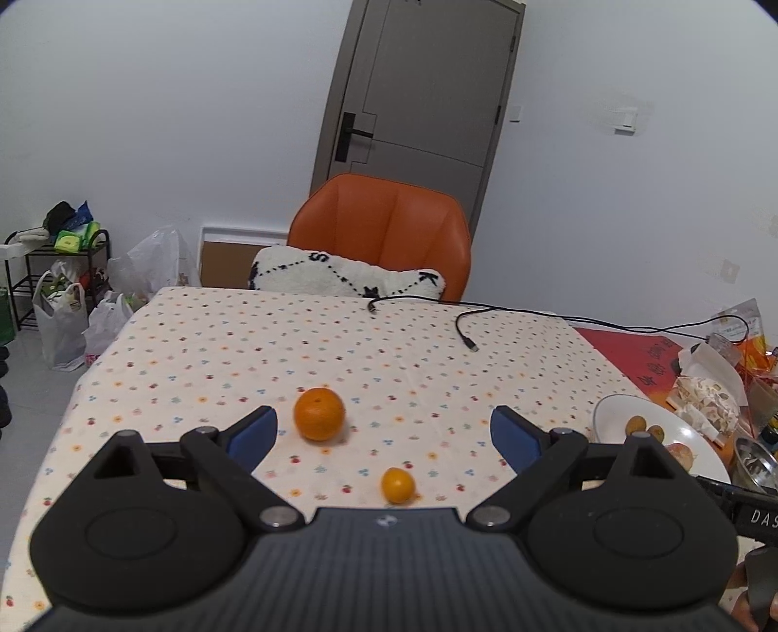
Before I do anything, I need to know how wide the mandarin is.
about 1.7 inches
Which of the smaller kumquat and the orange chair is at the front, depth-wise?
the smaller kumquat
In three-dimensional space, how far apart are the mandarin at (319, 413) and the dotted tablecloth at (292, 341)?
about 6.4 inches
